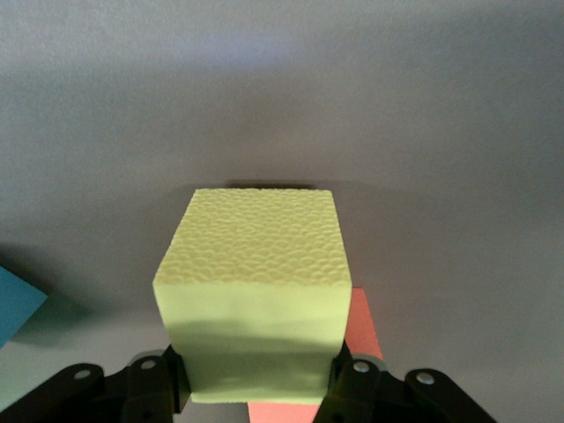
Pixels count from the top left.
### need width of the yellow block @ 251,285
Roughly 5.8 centimeters.

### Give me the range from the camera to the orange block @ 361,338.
Roughly 16.4 centimeters.

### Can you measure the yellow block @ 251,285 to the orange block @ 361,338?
Roughly 8.9 centimeters.

